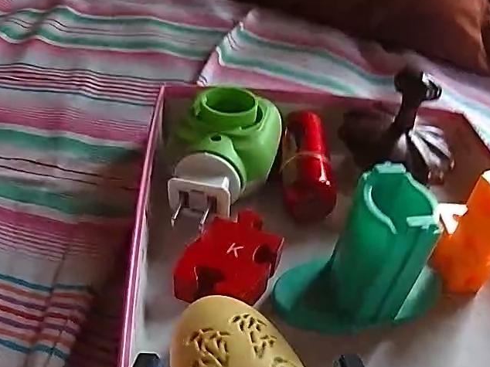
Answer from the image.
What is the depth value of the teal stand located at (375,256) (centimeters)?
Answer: Around 16.0 cm.
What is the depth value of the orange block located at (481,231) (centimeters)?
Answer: Around 18.1 cm.
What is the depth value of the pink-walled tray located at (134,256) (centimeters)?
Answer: Around 16.5 cm.
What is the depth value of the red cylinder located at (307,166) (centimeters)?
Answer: Around 21.8 cm.
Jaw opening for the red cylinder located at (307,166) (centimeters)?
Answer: Something like 2.5 cm.
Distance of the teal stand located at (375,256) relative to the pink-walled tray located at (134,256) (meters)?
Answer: roughly 0.084 m
